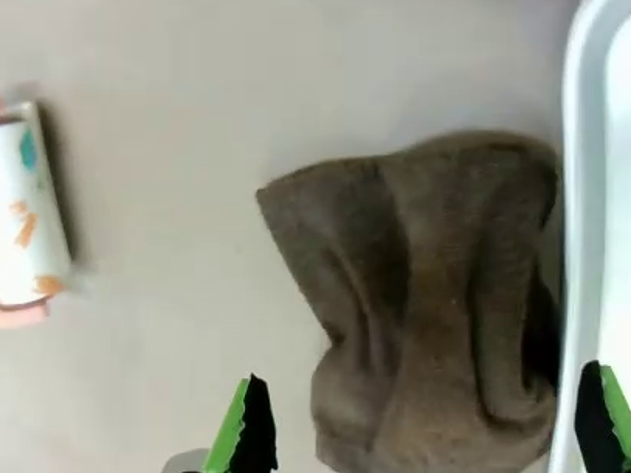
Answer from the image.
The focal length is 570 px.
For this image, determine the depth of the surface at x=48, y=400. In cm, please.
41 centimeters
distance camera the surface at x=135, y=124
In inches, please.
11 inches
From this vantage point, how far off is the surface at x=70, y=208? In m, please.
0.33 meters
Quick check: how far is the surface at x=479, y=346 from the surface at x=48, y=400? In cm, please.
35 centimeters
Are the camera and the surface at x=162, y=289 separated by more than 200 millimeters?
Yes
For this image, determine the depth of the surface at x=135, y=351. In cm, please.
34 centimeters
